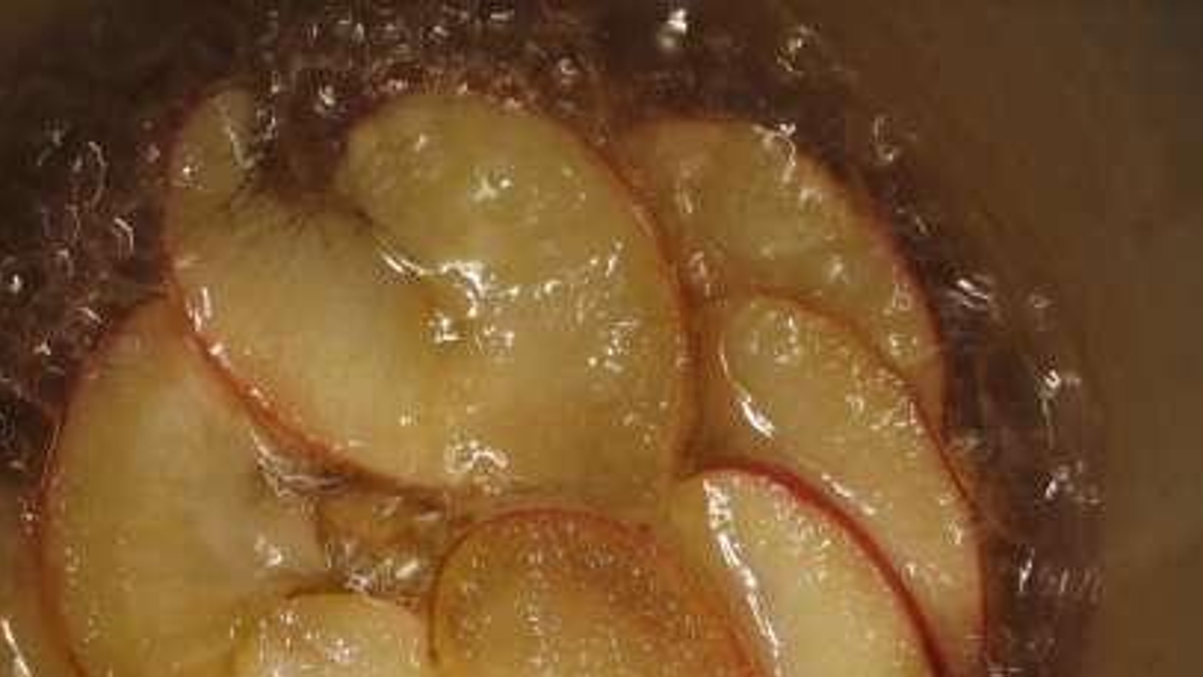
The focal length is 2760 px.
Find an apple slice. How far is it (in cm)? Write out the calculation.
Pixel: (438, 300)
Edge pixels: (172, 193), (687, 400)
Span in the image = √((687 - 172)² + (400 - 193)²) = 555 px
Actual span ≈ 6.6 cm
Depth = focal length · actual span / span in the image = 2760 · 6.6 / 555 = 32.8 cm
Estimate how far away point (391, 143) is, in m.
0.339
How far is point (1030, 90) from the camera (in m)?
0.335
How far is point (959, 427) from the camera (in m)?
0.344
